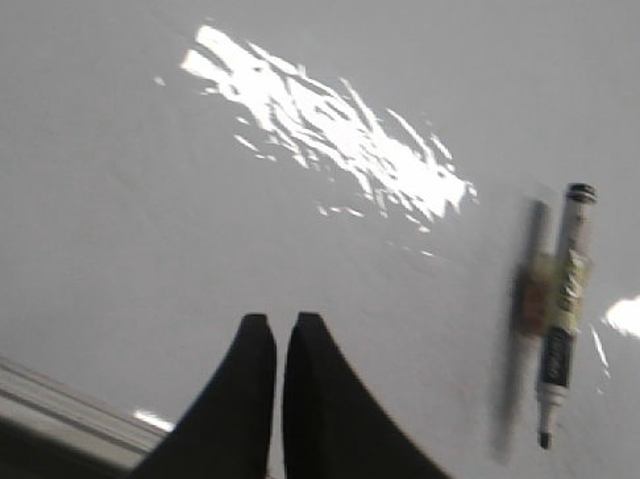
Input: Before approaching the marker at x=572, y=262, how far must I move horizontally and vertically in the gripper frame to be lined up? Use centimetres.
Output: 14.7 to the right; 8.3 down
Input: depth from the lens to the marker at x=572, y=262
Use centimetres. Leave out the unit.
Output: 32.7
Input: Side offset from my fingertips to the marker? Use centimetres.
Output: 14.7 to the right
